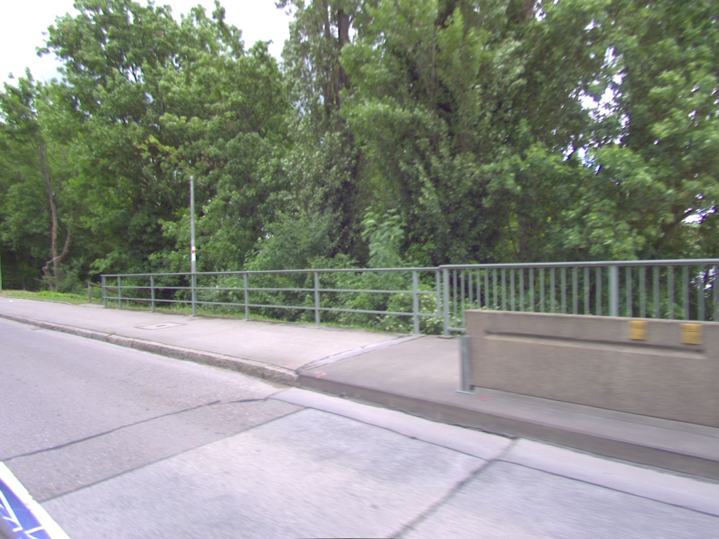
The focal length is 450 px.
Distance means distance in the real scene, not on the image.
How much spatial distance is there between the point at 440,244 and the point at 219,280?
7319mm

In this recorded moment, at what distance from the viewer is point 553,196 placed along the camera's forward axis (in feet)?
35.3

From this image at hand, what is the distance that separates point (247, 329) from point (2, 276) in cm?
3347

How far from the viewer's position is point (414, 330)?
325 inches

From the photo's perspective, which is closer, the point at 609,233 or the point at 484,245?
the point at 609,233

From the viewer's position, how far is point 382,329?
8.29 metres

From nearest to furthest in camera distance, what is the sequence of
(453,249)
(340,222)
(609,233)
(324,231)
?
(609,233)
(453,249)
(324,231)
(340,222)

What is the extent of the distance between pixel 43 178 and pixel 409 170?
3104cm

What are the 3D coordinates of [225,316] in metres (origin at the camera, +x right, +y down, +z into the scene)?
(-3.47, 1.19, 11.61)

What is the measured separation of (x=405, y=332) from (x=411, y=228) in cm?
456

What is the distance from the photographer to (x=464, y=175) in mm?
10221

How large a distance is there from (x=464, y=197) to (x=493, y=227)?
989mm

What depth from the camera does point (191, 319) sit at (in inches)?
439

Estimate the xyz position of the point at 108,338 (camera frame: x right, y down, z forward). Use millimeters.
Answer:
(-5328, 1436, 9481)

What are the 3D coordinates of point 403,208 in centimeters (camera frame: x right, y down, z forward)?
(115, -155, 1173)

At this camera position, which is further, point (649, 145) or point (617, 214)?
point (649, 145)

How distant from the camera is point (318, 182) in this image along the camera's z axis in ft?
52.0

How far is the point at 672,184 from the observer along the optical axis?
9.09 meters

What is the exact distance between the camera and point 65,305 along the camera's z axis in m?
17.5

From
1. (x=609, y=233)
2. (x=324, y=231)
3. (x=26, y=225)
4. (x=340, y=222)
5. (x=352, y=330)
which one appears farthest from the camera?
(x=26, y=225)

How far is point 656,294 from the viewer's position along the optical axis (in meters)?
10.6

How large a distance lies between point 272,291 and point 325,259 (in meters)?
1.93

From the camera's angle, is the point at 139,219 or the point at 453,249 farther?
the point at 139,219
